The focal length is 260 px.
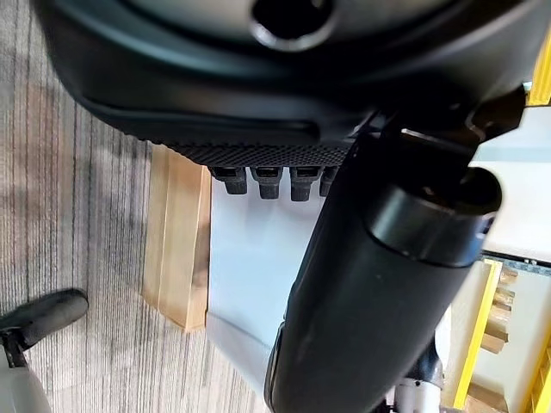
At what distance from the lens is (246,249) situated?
382 millimetres

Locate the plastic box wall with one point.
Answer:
(250,249)

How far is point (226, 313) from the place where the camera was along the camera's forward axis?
427 millimetres

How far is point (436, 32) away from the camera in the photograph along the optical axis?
0.129 ft

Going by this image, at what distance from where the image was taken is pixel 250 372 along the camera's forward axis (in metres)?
0.393

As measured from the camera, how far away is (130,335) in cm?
57.1

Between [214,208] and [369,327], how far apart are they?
15.91 inches

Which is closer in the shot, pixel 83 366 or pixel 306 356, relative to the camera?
pixel 306 356

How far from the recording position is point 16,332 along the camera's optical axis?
405mm

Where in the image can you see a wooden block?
[177, 237]

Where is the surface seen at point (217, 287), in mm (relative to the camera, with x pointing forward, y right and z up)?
(443, -121, -114)

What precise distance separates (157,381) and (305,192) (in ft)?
2.287

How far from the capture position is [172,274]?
493mm

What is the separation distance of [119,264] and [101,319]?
11.5 centimetres

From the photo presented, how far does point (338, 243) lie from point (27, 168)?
0.569 meters

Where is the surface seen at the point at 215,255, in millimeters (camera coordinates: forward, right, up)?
(440, -124, -60)

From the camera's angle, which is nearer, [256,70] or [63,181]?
[256,70]

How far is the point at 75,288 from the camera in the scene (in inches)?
19.29

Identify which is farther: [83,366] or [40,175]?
[83,366]
